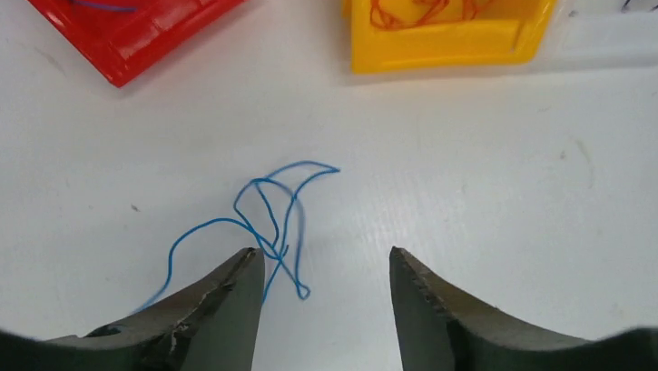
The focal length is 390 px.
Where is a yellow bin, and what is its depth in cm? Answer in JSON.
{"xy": [481, 29], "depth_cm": 23.5}
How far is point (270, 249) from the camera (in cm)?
27.5
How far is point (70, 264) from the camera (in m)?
0.273
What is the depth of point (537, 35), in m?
0.239
